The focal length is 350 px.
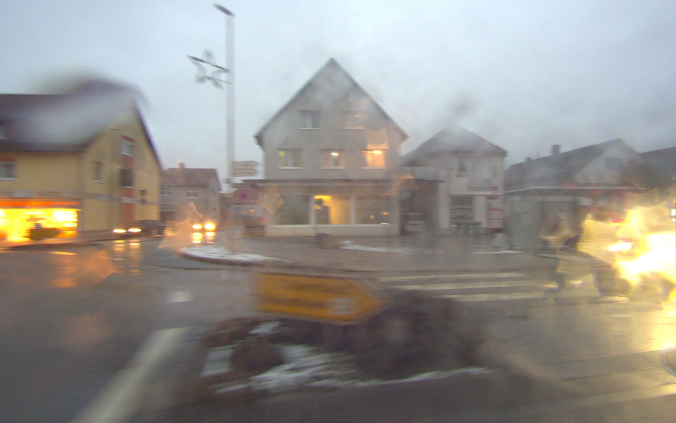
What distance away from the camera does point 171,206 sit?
44.0 metres

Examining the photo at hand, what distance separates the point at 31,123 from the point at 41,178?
5.18 m

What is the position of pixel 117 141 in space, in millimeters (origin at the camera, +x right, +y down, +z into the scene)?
(-18955, -5883, 29387)

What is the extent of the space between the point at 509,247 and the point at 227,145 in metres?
10.9

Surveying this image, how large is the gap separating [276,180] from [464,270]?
17387 mm

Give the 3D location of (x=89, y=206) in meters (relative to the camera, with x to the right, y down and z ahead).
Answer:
(-18.67, -0.53, 25.74)

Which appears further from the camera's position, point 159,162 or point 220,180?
point 159,162

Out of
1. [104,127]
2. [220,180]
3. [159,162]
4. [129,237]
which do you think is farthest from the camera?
[159,162]

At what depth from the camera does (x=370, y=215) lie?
2580 centimetres

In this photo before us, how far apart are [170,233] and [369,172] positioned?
14705 mm

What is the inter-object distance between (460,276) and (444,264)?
54.7 inches

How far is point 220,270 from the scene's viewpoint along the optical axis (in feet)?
28.5

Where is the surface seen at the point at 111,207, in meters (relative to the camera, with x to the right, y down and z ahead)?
(-18.85, -0.51, 28.51)

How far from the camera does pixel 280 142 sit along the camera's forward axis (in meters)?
25.2

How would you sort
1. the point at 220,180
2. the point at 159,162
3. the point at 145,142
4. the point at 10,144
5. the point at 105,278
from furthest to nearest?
the point at 159,162 → the point at 145,142 → the point at 10,144 → the point at 220,180 → the point at 105,278

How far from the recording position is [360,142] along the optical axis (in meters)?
25.6

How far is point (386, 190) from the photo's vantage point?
25902mm

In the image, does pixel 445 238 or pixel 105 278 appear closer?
pixel 105 278

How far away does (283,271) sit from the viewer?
8.79 meters

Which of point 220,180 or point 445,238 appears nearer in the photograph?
point 220,180

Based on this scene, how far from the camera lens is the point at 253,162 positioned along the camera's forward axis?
12.0 m

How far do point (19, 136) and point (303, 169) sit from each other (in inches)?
809

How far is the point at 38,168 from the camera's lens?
24754mm
